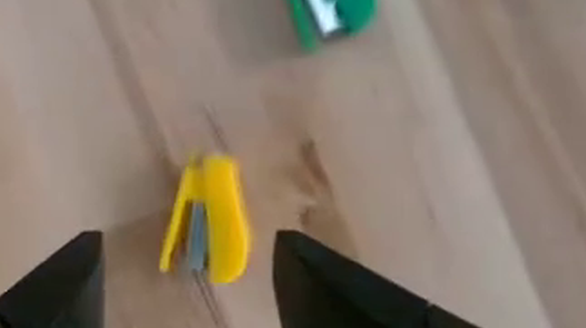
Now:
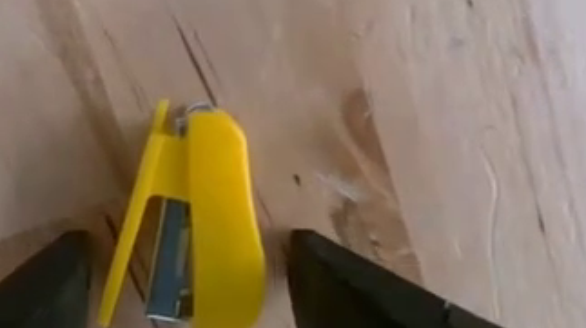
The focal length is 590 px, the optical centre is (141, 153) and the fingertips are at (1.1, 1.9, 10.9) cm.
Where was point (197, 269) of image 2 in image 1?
[211, 240]
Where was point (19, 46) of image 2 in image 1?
[119, 125]
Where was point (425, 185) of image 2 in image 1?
[355, 196]
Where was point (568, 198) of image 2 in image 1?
[449, 201]
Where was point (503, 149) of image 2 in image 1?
[403, 174]
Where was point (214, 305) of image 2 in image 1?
[222, 260]
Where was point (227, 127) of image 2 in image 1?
[224, 163]
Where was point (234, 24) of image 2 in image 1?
[236, 108]
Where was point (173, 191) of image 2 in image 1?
[197, 197]
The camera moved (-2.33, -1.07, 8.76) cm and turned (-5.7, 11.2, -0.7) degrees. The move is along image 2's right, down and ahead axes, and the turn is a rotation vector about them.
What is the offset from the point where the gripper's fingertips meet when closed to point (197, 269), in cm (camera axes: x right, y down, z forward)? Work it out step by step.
Match in image 1: (211, 240)
Lens distortion: small
Corrected for the turn = (211, 240) rotated by (5.7, -11.2, 0.7) degrees = (94, 180)
Parallax in x = 94 − 197 = -103 px
Pixels from centre = 94 − 141 = -47 px
Depth = (focal length × move right − pixels from centre × move ahead) / parallax = (590 × (-2.33) − (-47) × 8.76) / (-103) = (-1374.7 − (-411.72)) / (-103) = -962.98 / (-103) = 9.3 cm
Right of the camera = (x − centre x) × depth / focal length = (197 − 141) × 9.3 / 590 = 0.9 cm
Down from the camera = (y − centre y) × depth / focal length = (269 − 153) × 9.3 / 590 = 1.8 cm
Offset = (right, down, depth) − fingertips = (0.9, 1.8, 9.3) − (1.1, 1.9, 10.9) = (-0.2, -0.1, -1.6) cm
Between the fingers? yes
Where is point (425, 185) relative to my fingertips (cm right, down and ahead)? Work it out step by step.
Match in image 1: (355, 196)
Lens distortion: small
Corrected for the turn = (355, 196) rotated by (5.7, -11.2, 0.7) degrees = (231, 138)
Parallax in x = 231 − 425 = -194 px
Pixels from centre = 231 − 141 = 90 px
Depth = (focal length × move right − pixels from centre × move ahead) / parallax = (590 × (-2.33) − 90 × 8.76) / (-194) = (-1374.7 − 788.4) / (-194) = -2163.1 / (-194) = 11.2 cm
Right of the camera = (x − centre x) × depth / focal length = (425 − 141) × 11.2 / 590 = 5.4 cm
Down from the camera = (y − centre y) × depth / focal length = (185 − 153) × 11.2 / 590 = 0.6 cm
Offset = (right, down, depth) − fingertips = (5.4, 0.6, 11.2) − (1.1, 1.9, 10.9) = (4.3, -1.3, 0.3) cm
Between the fingers? maybe
